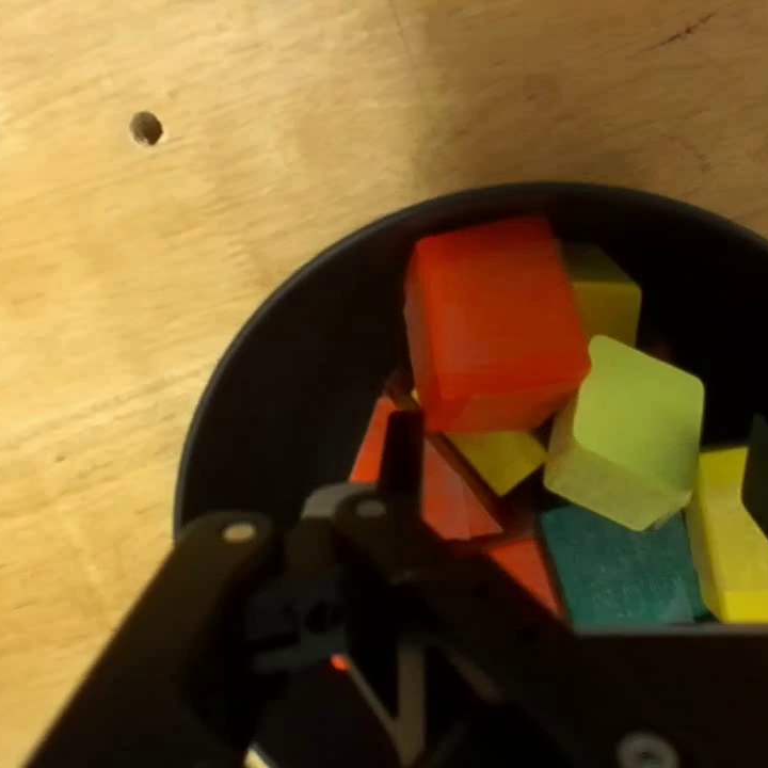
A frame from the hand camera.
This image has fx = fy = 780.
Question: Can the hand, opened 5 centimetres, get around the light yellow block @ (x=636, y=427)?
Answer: Yep

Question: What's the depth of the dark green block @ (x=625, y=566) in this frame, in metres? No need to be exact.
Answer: Approx. 0.21 metres

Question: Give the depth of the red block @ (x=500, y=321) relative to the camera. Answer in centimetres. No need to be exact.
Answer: Approx. 17 centimetres

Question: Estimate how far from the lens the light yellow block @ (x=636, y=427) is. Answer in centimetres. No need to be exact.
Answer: Approx. 17 centimetres

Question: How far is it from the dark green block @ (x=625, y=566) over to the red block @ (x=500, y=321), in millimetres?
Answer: Approx. 81 millimetres

